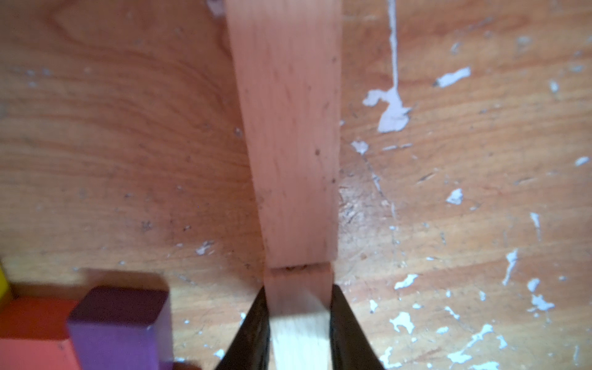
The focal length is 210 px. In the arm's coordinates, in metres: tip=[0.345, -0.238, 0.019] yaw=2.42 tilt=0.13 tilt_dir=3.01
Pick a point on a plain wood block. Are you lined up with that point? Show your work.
Plain wood block: at (299, 333)
Where the gripper would land: (299, 295)
Offset right in the picture: about -0.001 m
Offset up in the picture: about 0.000 m
Picture right, in the arm's axes = (cos(yaw), sin(yaw)) = (cos(2.42), sin(2.42)) = (-0.751, 0.661)
Picture up, in the arm's axes = (-sin(yaw), cos(yaw)) = (-0.661, -0.751)
Move = offset right * picture right + offset up * picture up = -0.001 * (-0.751, 0.661) + 0.000 * (-0.661, -0.751) = (0.001, -0.001) m
New position = tip + move = (0.345, -0.238) + (0.001, -0.001) = (0.346, -0.239) m
Distance to move = sqrt(0.001^2 + (-0.001)^2) = 0.001 m
Lined up (within 0.02 m)? 0.001 < 0.02, so yes
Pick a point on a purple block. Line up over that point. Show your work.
Purple block: at (118, 323)
Where the gripper would land: (299, 295)
Offset right in the picture: about -0.069 m
Offset up in the picture: about 0.007 m (as if seen from straight overhead; perspective puts the point's pixel below the landing spot)
Picture right, in the arm's axes = (cos(yaw), sin(yaw)) = (cos(2.42), sin(2.42)) = (-0.751, 0.661)
Picture up, in the arm's axes = (-sin(yaw), cos(yaw)) = (-0.661, -0.751)
Move = offset right * picture right + offset up * picture up = -0.069 * (-0.751, 0.661) + 0.007 * (-0.661, -0.751) = (0.047, -0.051) m
New position = tip + move = (0.345, -0.238) + (0.047, -0.051) = (0.392, -0.289) m
Distance to move = sqrt(0.047^2 + (-0.051)^2) = 0.069 m
Lined up before moving (within 0.02 m)? 0.069 >= 0.02, so no
